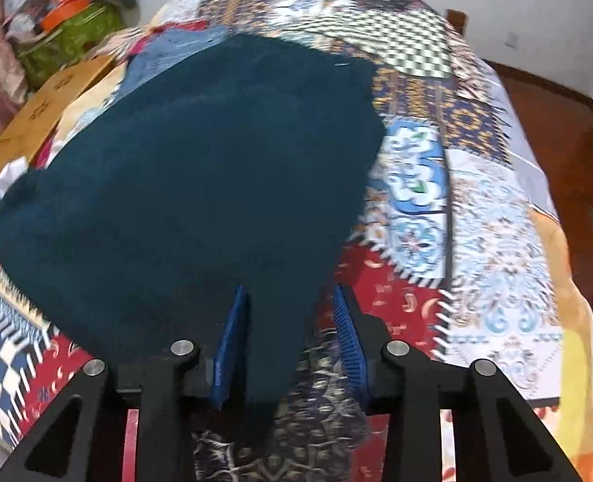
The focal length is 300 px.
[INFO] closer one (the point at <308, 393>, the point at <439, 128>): the point at <308, 393>
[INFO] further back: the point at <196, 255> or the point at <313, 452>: the point at <196, 255>
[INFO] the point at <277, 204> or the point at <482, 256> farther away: the point at <482, 256>
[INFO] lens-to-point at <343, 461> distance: 12.5 centimeters
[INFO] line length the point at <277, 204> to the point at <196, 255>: 5.5 centimeters
